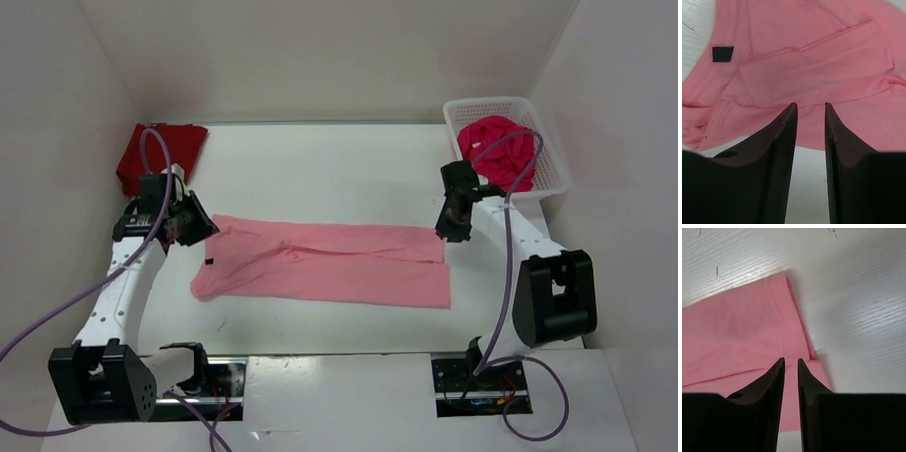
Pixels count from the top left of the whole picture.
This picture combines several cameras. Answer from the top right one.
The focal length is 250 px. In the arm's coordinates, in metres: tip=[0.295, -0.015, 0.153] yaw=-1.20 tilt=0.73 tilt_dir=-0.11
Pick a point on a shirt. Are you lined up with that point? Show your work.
Shirt: at (826, 64)
Where the gripper would land if it went straight down: (767, 65)
Error right in the image ≈ 0.070 m
Error up in the image ≈ -0.004 m
Image right, in the arm's axes = (cos(yaw), sin(yaw)) = (cos(-1.20), sin(-1.20)) = (0.362, -0.932)
Image up, in the arm's axes = (-sin(yaw), cos(yaw)) = (0.932, 0.362)
Move = error right × image right + error up × image up = 0.070 × (0.362, -0.932) + (-0.004) × (0.932, 0.362) = (0.022, -0.067) m
New position = tip + move = (0.295, -0.015) + (0.022, -0.067) = (0.317, -0.082) m
Distance to move = √(0.022² + (-0.067)²) = 0.071 m
Lined up (within 0.02 m)? 0.071 ≥ 0.02, so no
